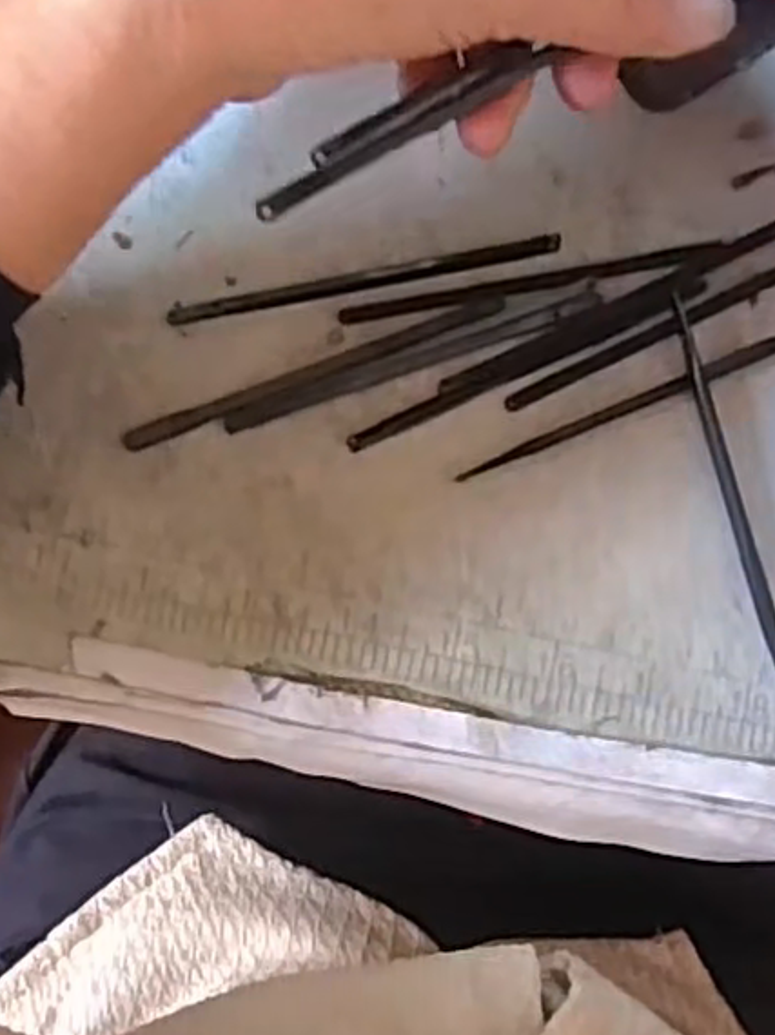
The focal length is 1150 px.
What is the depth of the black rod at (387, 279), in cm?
28.8
